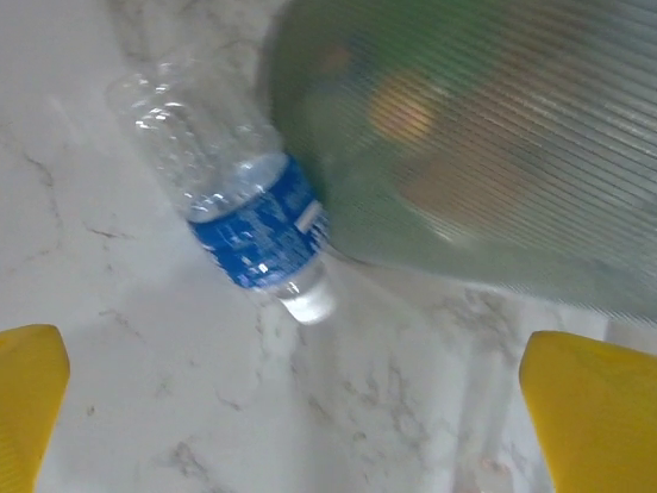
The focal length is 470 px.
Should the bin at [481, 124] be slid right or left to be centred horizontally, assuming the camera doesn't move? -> left
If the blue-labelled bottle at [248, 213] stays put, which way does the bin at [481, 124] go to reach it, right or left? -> left
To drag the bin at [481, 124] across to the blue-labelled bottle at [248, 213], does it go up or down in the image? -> down
